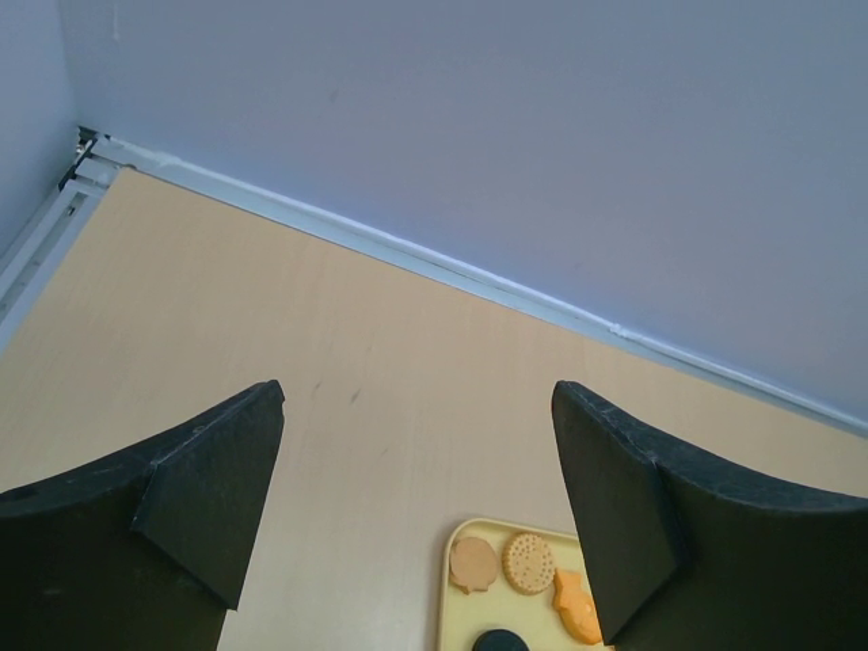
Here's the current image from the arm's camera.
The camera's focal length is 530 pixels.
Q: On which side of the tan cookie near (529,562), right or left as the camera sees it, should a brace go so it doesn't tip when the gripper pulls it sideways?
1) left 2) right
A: 1
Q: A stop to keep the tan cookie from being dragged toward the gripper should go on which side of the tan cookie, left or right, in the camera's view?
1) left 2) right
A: 1
